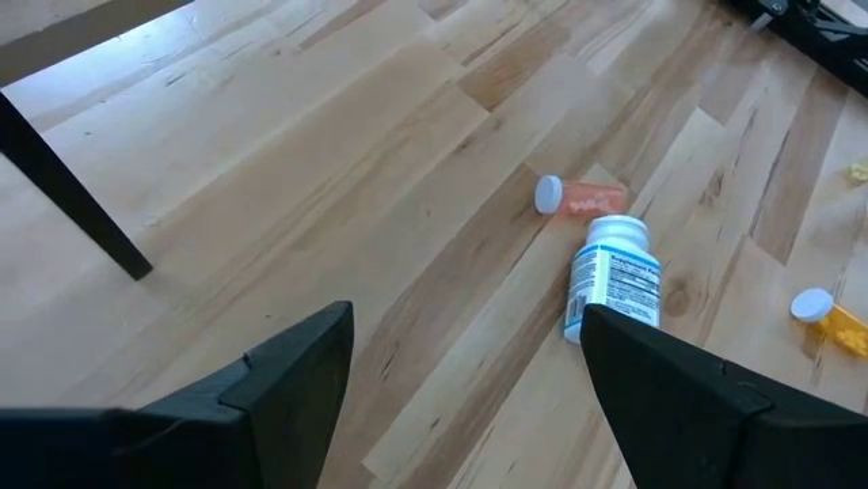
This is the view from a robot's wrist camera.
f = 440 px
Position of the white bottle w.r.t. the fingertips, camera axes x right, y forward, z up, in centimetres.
[10.0, 15.9, 0.5]
